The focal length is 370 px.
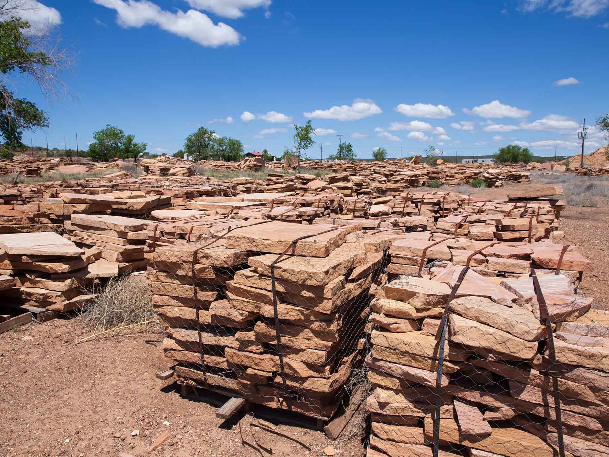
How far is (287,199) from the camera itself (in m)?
9.00

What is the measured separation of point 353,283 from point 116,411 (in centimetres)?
283

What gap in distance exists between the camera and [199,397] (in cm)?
421

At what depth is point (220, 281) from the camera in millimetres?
3854

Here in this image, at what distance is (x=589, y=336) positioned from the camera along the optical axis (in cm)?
257

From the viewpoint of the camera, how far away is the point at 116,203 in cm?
832

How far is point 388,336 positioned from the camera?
2.94 metres

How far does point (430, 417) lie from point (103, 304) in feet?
16.7

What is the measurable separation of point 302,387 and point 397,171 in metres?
23.6

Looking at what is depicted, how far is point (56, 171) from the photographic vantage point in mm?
27453

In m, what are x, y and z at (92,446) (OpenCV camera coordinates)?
(-1.96, 2.01, 3.46)

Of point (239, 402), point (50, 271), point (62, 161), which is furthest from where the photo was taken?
point (62, 161)

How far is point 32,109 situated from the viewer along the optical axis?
16.0 meters

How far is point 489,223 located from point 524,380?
4425 millimetres

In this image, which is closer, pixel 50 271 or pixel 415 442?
pixel 415 442

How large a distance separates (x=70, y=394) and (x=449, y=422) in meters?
4.01

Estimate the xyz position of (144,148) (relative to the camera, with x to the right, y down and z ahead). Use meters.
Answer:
(-22.14, -11.12, 51.84)

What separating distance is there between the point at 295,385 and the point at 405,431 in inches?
41.2

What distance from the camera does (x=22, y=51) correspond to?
15.2m

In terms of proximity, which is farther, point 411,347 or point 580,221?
point 580,221

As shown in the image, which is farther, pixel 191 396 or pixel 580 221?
pixel 580 221

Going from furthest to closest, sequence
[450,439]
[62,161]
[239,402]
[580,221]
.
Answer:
[62,161] > [580,221] > [239,402] > [450,439]

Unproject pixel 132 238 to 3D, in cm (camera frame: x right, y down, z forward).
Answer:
(-309, 17, 674)
